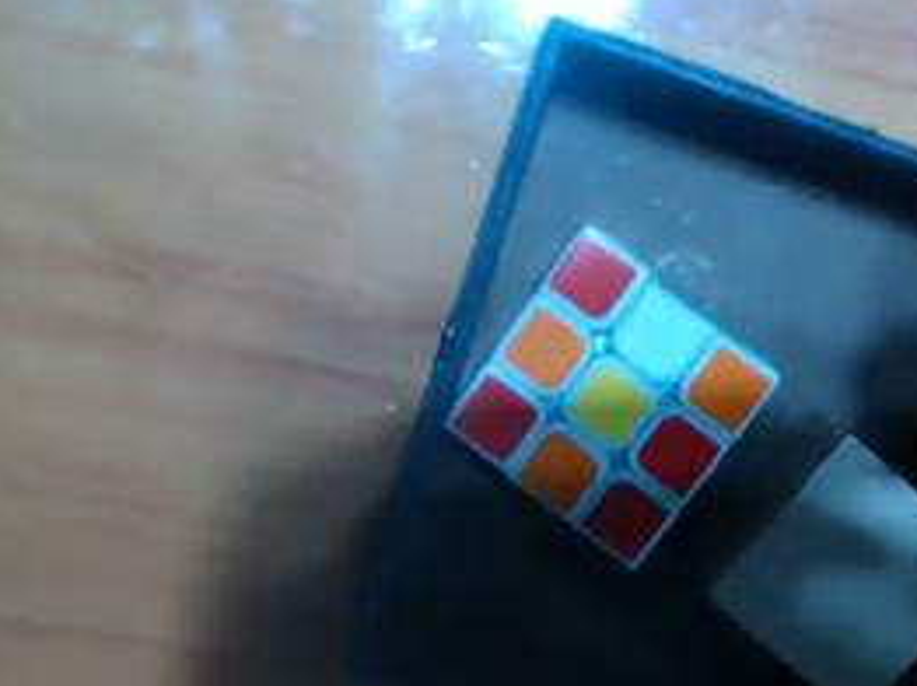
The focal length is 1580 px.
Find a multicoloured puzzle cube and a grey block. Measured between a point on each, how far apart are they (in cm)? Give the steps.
Multicoloured puzzle cube: pixel (607, 407), depth ≈ 34.8 cm
Grey block: pixel (866, 568), depth ≈ 36.5 cm
Gap across the image ≈ 7.0 cm
Depth gap = 36.5 - 34.8 = 1.7 cm
Straight-line distance = sqrt(gap across the image^2 + depth gap^2) = sqrt(7.0^2 + 1.7^2) = 7.2 cm
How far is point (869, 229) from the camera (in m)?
0.399
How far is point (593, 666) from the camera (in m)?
0.423
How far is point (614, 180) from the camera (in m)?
0.393
